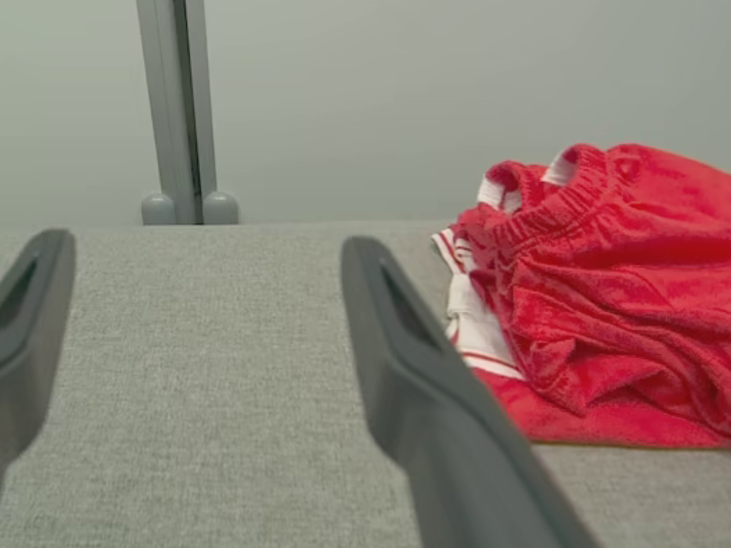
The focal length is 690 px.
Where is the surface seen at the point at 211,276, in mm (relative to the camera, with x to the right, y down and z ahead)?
(-89, 1, 390)

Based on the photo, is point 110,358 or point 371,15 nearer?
point 110,358

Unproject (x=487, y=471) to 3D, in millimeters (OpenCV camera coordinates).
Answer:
(11, 19, 73)

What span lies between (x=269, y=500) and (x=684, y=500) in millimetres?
151

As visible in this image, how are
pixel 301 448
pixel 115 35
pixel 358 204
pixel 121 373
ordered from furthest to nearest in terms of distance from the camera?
pixel 358 204, pixel 115 35, pixel 121 373, pixel 301 448

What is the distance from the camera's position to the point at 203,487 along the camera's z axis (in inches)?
10.29

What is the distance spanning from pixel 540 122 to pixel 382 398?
26.91 inches

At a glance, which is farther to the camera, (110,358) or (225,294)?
(225,294)

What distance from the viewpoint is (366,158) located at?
73.1 cm

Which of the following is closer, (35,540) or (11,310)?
(11,310)

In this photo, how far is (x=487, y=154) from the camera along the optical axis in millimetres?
740

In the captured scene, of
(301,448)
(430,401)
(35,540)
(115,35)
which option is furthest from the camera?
(115,35)

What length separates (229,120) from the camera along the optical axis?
692 mm

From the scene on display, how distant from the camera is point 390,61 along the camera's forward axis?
674 mm

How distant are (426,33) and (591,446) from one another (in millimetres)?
471

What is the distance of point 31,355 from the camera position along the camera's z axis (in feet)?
0.250

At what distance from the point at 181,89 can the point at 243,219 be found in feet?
0.536

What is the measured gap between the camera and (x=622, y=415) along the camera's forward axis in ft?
0.990

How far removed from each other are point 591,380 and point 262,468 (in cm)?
13.6

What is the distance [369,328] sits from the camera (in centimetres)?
9.2

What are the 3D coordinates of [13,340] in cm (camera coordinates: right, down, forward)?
(-4.1, 0.8, 7.5)

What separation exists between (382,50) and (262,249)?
12.74 inches

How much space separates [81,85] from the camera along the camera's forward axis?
0.651 meters
